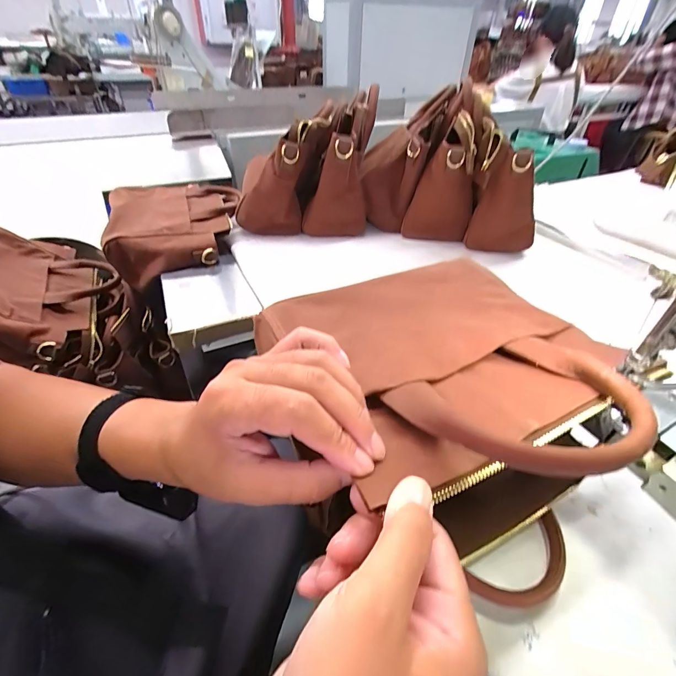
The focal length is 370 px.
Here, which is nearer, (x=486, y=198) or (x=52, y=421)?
(x=52, y=421)

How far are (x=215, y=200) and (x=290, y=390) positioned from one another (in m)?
0.67

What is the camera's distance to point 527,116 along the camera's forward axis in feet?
5.24

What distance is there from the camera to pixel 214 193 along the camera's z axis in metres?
0.76

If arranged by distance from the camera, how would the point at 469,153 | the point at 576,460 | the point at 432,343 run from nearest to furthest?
the point at 576,460 → the point at 432,343 → the point at 469,153

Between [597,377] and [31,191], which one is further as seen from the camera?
[31,191]

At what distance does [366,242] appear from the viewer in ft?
2.25

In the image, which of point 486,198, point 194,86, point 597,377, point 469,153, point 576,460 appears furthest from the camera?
point 194,86

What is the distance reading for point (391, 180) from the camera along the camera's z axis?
64.3 cm

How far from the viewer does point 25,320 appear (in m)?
0.54

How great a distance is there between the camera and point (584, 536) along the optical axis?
29.8 cm

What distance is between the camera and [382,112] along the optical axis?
1.39m

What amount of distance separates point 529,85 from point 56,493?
2.75 metres

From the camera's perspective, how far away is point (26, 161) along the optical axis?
140.1 cm

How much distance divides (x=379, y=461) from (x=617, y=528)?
0.26 m

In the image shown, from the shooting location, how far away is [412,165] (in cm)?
61.2

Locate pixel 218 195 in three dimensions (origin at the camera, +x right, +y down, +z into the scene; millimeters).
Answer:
(-245, -293, 752)

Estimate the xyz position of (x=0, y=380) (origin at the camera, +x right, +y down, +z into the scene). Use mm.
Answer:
(-286, 36, 311)

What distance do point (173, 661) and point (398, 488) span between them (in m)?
0.29

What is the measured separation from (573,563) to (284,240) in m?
0.60

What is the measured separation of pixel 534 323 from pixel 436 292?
9.1 cm

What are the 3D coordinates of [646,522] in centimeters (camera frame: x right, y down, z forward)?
(25.9, 15.5, 30.7)

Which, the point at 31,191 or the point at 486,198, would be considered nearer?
the point at 486,198
